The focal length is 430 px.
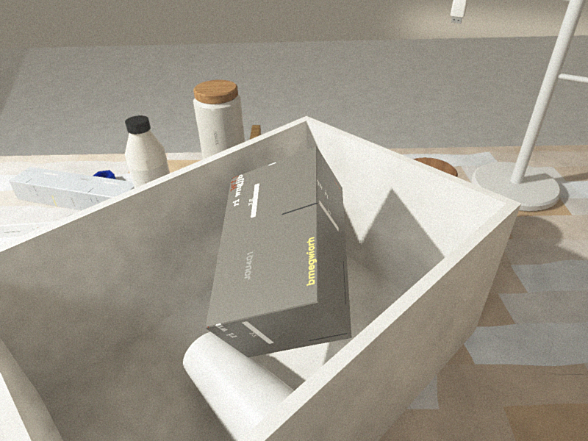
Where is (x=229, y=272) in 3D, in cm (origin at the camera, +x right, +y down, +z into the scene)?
(-5.5, 4.4, 36.6)

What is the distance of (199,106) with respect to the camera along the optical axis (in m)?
0.659

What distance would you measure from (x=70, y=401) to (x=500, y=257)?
1.405 feet

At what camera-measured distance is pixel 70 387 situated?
423 mm

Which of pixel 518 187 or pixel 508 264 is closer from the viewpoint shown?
pixel 508 264

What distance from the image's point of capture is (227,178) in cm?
46.3

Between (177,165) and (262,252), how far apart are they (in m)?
0.466

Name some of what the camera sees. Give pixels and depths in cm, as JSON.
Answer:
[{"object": "box", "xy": [282, 259], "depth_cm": 34.5}, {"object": "cup", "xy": [233, 384], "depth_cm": 35.5}, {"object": "plug", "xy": [458, 10], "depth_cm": 60.7}, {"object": "jar", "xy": [218, 116], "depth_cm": 66.0}]

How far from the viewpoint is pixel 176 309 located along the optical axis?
49.4 centimetres

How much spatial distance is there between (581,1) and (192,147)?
8.064 feet

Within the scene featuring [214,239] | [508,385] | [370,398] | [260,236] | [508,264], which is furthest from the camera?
[508,264]

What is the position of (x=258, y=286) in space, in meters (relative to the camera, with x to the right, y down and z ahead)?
(-0.028, 0.052, 0.341)

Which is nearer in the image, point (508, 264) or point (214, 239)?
point (214, 239)

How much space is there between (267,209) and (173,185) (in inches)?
3.93

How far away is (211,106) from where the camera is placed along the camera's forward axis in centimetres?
65.3

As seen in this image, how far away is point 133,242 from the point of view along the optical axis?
1.358 ft

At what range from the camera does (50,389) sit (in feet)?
1.379

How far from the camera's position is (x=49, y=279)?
0.370 m
